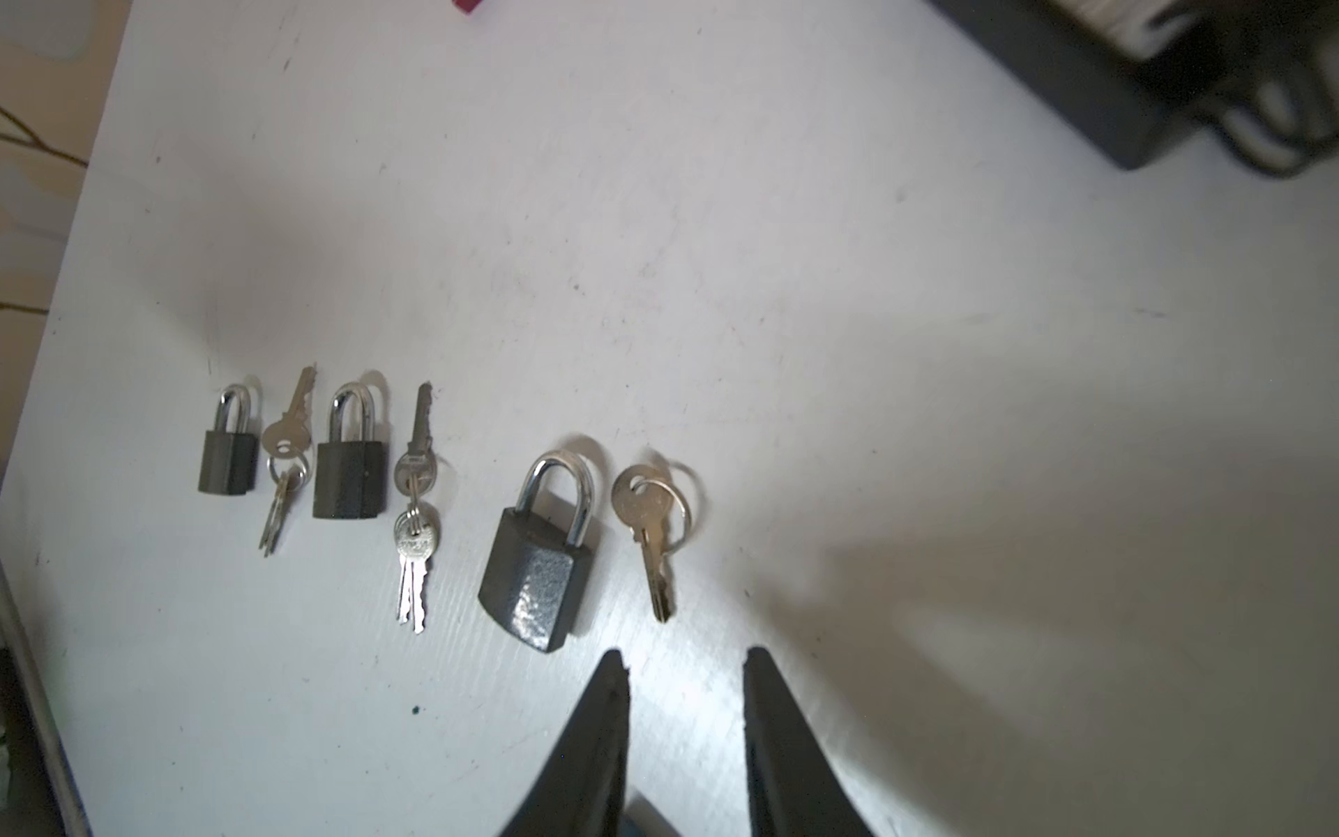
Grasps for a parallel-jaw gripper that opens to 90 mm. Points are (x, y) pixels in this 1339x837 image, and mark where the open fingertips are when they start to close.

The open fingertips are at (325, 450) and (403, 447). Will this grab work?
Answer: Yes

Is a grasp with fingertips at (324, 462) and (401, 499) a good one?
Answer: Yes

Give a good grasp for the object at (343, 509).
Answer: [[316, 444], [417, 448]]

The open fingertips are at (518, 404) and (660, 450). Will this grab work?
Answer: No

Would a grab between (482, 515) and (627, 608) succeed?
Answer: Yes

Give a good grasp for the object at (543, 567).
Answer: [[494, 504], [622, 583]]

